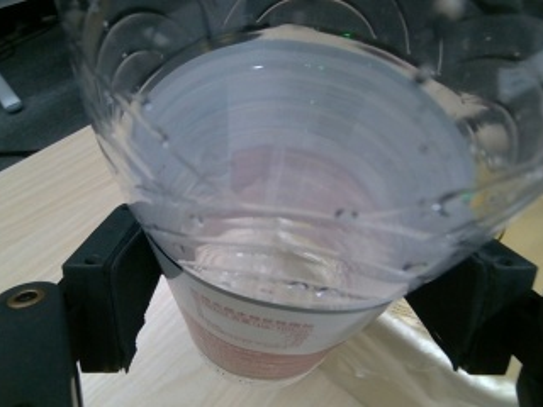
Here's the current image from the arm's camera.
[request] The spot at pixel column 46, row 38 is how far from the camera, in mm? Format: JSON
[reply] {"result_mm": 1866}
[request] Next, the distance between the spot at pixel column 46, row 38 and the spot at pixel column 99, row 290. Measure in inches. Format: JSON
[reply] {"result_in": 91.4}
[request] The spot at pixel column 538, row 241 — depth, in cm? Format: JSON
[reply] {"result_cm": 26.9}
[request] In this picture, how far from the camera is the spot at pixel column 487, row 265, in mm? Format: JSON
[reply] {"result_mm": 75}
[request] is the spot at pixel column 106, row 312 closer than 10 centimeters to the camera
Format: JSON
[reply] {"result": true}
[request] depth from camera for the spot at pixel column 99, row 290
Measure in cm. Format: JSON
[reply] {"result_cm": 6.8}
